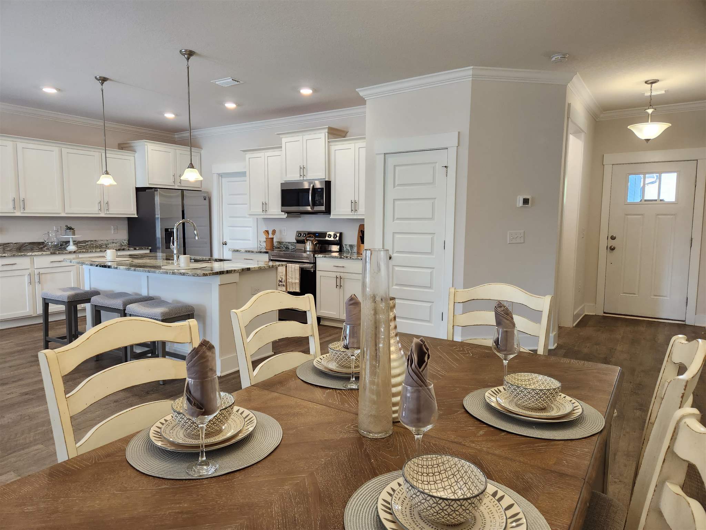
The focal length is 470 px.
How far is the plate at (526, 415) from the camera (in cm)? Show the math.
Edge pixels: (485, 399), (583, 410)
Real size ~ 28.7 cm
Apparent size = sqrt((583 - 485)**2 + (410 - 399)**2) = 99 px
Distance = focal length * real size / apparent size = 470 * 28.7 / 99 = 136.3 cm
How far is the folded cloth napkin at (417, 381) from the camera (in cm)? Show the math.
Edge pixels: (418, 338), (418, 432)
Real size ~ 19.6 cm
Apparent size = 432 - 338 = 94 px
Distance = focal length * real size / apparent size = 470 * 19.6 / 94 = 98.0 cm
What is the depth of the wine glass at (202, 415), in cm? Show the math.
Edge pixels: (201, 379), (207, 475)
Real size ~ 21.8 cm
Apparent size = sqrt((207 - 201)**2 + (475 - 379)**2) = 96 px
Distance = focal length * real size / apparent size = 470 * 21.8 / 96 = 106.7 cm
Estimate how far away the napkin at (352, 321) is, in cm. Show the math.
Edge pixels: (352, 294), (351, 348)
Real size ~ 17.6 cm
Apparent size = sqrt((352 - 351)**2 + (348 - 294)**2) = 54 px
Distance = focal length * real size / apparent size = 470 * 17.6 / 54 = 153.2 cm
